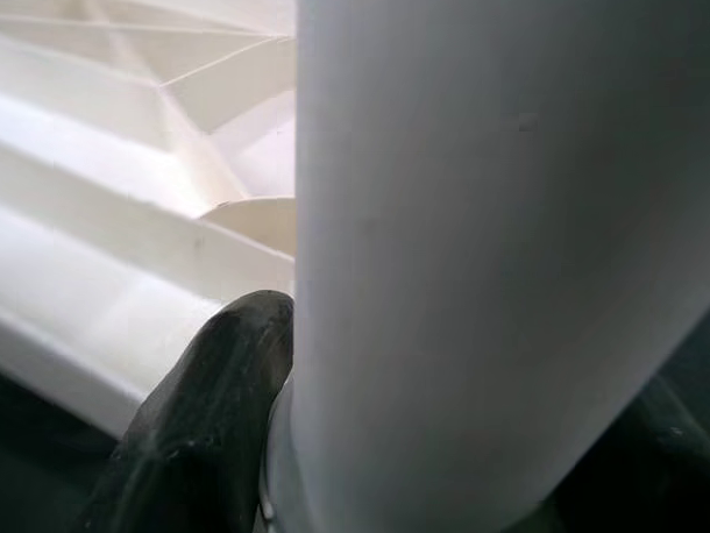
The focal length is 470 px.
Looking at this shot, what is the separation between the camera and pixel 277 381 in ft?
0.23

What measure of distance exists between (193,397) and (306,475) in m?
0.02

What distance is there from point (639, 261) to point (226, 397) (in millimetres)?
51

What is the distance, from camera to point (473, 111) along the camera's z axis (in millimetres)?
44

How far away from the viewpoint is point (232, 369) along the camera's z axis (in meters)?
0.06

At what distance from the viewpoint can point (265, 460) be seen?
0.214ft

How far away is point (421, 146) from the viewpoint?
0.05 meters

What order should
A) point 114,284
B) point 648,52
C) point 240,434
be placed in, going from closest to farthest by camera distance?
point 648,52, point 240,434, point 114,284

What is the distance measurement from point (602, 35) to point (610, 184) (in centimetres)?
1.4

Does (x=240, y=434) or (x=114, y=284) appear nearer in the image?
(x=240, y=434)

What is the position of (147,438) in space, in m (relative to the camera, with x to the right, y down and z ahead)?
(-0.025, 0.021, 0.057)

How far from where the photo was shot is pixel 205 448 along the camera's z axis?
0.185ft

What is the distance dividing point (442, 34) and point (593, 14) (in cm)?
1.2

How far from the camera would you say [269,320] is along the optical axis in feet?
0.23

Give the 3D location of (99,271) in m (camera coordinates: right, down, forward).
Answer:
(-0.092, 0.002, 0.168)

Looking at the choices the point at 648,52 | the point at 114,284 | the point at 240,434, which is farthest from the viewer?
the point at 114,284

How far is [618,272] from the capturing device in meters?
0.05

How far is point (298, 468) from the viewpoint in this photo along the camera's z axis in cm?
6.5

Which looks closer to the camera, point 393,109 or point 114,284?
point 393,109

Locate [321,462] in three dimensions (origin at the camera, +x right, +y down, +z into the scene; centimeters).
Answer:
(-0.4, 2.6, 6.3)

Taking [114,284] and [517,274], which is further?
[114,284]

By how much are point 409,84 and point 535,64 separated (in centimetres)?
1.2
